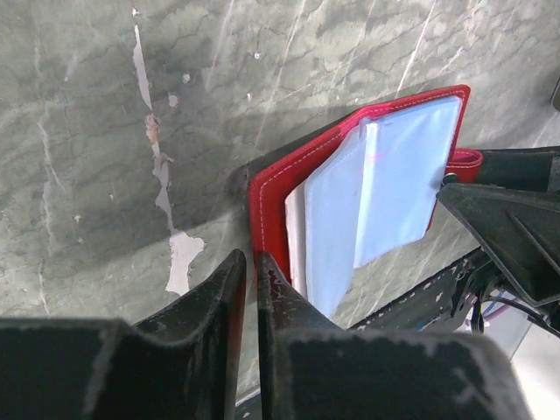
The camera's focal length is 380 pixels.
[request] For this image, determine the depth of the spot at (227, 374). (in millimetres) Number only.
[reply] 90
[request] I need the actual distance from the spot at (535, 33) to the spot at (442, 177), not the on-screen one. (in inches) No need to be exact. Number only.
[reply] 5
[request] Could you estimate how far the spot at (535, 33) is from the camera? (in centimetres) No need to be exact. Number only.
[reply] 25
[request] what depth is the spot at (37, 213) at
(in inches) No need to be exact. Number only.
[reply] 5
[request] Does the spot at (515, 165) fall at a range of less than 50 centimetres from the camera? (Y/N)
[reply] Y
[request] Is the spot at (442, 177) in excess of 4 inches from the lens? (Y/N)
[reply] Y
